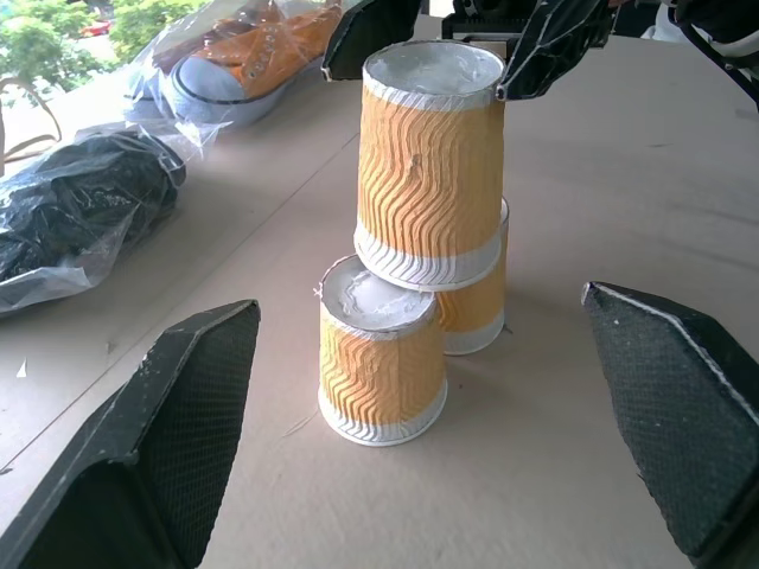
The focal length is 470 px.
the cups physical width = 60 millimetres
the cups max extent = 106 millimetres
the cups depth estimate = 183 millimetres
